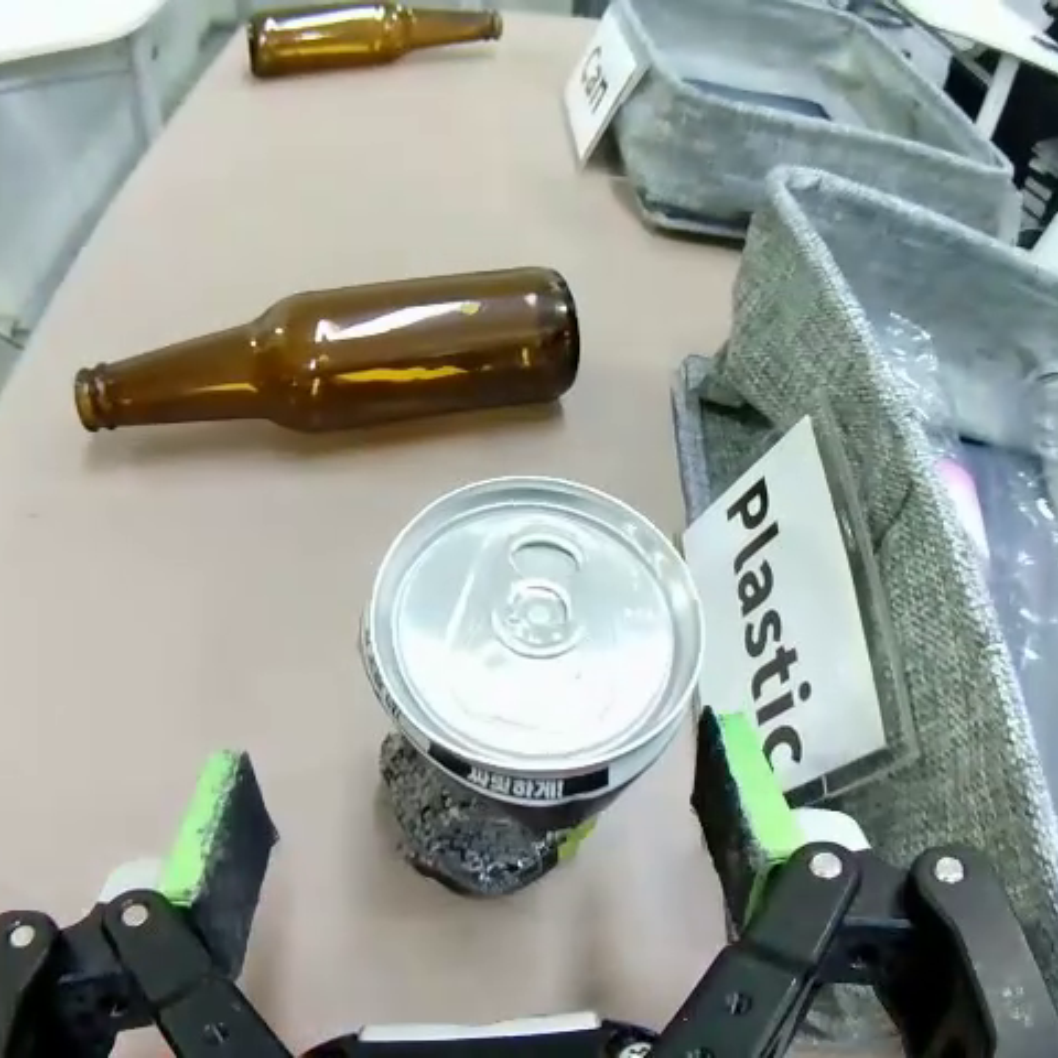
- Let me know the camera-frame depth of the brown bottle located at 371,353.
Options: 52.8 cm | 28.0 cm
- 28.0 cm
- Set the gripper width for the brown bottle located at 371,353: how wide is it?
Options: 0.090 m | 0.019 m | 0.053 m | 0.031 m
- 0.053 m
